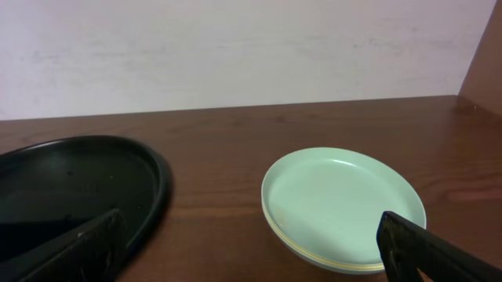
The distance from the fingertips to the pale plate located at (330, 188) is 11 inches.
